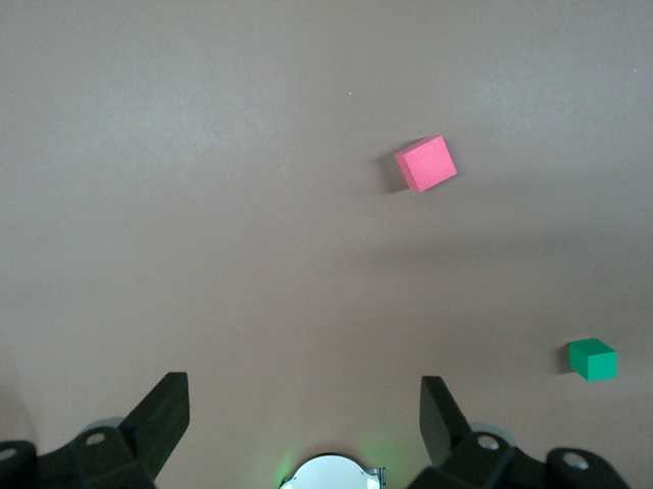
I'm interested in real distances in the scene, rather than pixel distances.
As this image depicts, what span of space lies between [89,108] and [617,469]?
114.4 centimetres

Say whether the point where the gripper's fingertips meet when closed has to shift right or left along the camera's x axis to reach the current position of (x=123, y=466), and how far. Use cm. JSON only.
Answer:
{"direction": "left", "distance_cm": 3.6}

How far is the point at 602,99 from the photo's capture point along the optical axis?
0.602 meters

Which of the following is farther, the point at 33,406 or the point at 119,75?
the point at 33,406

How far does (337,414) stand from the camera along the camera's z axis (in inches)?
28.45

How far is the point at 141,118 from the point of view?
585 mm

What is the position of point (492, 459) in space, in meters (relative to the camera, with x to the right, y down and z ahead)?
(0.040, 0.053, 0.098)

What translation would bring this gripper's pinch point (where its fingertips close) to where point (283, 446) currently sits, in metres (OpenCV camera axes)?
(-0.077, 0.309, 0.572)

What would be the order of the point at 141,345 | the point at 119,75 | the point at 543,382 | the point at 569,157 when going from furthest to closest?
the point at 543,382 > the point at 141,345 > the point at 569,157 > the point at 119,75

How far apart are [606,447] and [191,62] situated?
100.9 cm

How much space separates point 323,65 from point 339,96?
0.157ft

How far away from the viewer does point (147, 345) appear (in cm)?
67.6

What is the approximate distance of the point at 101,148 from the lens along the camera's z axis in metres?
0.593

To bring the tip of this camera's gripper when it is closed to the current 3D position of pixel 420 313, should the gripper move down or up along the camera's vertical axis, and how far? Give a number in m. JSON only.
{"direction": "down", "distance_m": 0.049}

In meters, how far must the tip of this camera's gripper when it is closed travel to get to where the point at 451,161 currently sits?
0.472

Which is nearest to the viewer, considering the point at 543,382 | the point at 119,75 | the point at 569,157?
the point at 119,75

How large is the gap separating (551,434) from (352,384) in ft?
1.322

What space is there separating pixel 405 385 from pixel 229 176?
47.4 cm

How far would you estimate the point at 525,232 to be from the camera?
0.650 m

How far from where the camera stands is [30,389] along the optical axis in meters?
0.689

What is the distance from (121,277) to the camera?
2.114 feet

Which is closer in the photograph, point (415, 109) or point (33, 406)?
point (415, 109)

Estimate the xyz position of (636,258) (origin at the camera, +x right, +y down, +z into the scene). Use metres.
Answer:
(0.523, 0.016, 0.669)

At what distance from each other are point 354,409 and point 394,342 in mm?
149

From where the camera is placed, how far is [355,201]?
627 mm

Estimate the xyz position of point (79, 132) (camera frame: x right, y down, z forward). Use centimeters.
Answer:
(-37.5, -17.4, 58.7)
